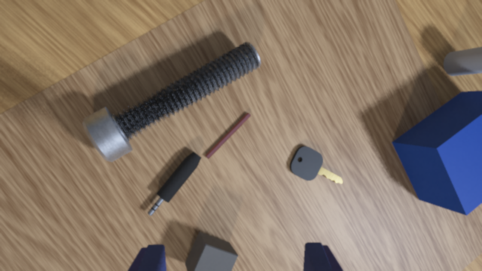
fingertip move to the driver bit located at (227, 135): left by 0cm / up by 1cm / forward by 13cm
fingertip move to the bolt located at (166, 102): left by 4cm / up by 4cm / forward by 10cm
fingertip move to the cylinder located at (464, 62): right by 19cm / up by 6cm / forward by 17cm
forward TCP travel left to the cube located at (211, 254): 8cm
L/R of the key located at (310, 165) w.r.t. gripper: right
